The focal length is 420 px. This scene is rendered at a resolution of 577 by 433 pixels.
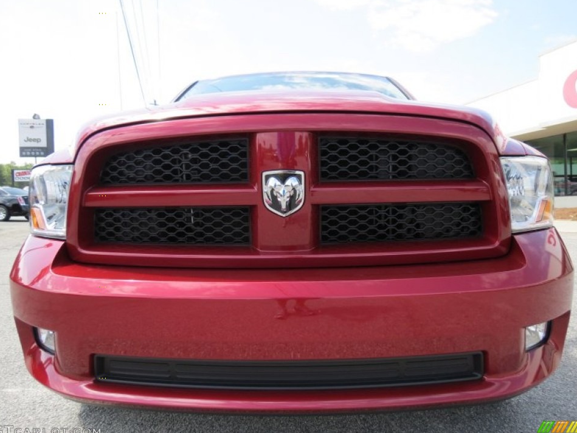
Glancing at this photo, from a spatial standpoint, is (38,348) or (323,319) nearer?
(323,319)

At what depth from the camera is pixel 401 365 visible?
1.26 meters

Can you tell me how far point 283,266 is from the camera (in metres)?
1.32

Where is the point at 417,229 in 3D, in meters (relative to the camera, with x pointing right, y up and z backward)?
(0.44, -0.04, -1.46)

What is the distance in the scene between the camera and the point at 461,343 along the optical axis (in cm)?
124

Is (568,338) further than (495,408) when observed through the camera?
Yes

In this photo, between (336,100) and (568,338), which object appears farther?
(568,338)

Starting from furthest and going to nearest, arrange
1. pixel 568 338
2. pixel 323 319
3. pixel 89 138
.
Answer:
pixel 568 338 → pixel 89 138 → pixel 323 319

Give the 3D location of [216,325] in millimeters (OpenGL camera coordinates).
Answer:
(-205, -310, -1214)

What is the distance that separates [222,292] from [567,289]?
1118mm

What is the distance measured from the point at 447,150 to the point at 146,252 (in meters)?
1.06

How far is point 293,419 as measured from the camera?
1.77 m

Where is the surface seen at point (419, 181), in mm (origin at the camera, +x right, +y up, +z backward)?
(432, 115, -1393)

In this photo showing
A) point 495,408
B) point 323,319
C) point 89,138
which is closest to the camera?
point 323,319

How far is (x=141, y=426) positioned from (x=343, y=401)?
0.98 m

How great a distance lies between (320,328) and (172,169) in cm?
72

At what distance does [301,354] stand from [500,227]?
762 millimetres

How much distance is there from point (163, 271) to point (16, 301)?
0.52m

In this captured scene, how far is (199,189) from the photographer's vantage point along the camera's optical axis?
53.1 inches

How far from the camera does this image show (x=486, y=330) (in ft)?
4.08

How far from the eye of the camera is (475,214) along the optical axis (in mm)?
1459

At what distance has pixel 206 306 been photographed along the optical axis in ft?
3.99

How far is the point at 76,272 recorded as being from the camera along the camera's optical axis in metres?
1.34
